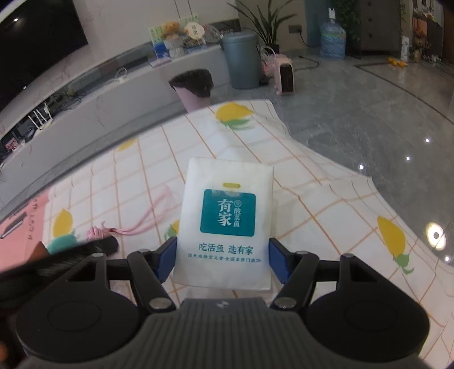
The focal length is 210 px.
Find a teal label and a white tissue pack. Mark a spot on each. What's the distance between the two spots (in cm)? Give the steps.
Teal label: pixel (227, 212), depth ≈ 14.0 cm
White tissue pack: pixel (224, 230), depth ≈ 13.6 cm
Gap in the image plane ≈ 1.1 cm
Depth gap = 14.0 − 13.6 = 0.4 cm
Distance = √(gap in the image plane² + depth gap²) = √(1.1² + 0.4²) = 1.2 cm
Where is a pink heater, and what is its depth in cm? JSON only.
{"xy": [284, 80], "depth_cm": 109.2}
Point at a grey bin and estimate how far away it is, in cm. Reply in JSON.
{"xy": [240, 46], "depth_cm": 110.5}
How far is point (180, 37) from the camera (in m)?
1.201
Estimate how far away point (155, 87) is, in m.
1.271
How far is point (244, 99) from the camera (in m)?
1.231
